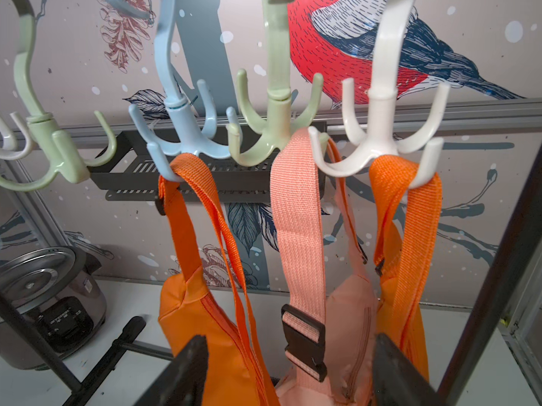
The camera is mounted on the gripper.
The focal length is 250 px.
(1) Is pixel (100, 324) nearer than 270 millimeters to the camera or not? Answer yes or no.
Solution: No.
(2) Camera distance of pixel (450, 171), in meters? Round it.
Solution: Pixel (450, 171) sits about 0.45 meters away.
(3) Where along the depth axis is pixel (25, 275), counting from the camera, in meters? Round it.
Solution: 0.60 meters or so.
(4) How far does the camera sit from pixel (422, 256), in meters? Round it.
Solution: 0.13 meters or so.
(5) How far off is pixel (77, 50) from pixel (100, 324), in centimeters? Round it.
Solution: It's about 56 centimeters.
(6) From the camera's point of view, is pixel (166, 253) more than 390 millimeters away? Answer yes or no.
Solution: Yes.
